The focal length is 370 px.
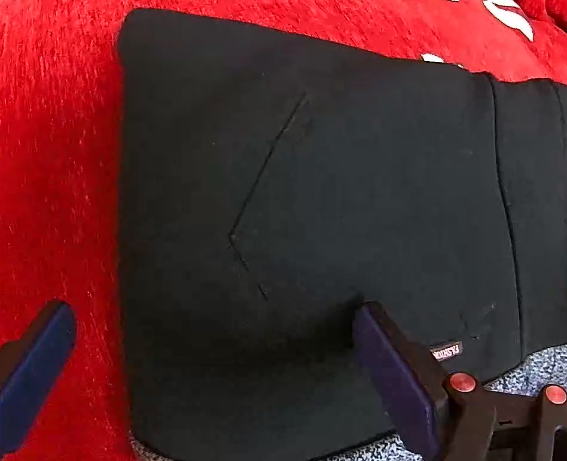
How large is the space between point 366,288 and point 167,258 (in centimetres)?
7.5

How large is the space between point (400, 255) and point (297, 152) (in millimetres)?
59

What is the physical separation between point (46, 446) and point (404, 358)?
0.168 meters

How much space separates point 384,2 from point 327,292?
11.07 inches

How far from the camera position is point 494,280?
16.0 centimetres

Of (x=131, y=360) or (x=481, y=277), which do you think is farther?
(x=481, y=277)

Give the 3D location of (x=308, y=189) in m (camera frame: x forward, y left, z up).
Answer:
(0.138, -0.009, 0.015)

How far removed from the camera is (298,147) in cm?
13.9

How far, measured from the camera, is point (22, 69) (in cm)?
16.6

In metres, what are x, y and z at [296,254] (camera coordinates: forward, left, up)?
(0.133, -0.005, -0.009)

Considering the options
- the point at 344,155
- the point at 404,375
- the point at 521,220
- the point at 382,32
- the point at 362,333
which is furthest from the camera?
the point at 382,32

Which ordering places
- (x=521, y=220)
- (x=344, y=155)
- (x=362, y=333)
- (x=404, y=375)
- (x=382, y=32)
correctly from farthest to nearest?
1. (x=382, y=32)
2. (x=521, y=220)
3. (x=344, y=155)
4. (x=362, y=333)
5. (x=404, y=375)

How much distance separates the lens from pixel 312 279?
13.3cm

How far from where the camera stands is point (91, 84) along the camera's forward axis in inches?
6.76

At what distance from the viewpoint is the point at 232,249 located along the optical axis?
129 millimetres

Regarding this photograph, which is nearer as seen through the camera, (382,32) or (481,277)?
(481,277)

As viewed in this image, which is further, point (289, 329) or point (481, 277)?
point (481, 277)

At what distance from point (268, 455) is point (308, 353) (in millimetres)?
41

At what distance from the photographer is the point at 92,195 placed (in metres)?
0.159

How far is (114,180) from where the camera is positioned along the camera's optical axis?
162mm

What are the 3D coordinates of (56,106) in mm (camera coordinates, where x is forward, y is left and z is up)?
(165, 121, 67)

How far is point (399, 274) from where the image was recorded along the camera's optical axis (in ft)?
0.474

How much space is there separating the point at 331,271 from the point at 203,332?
0.051 metres
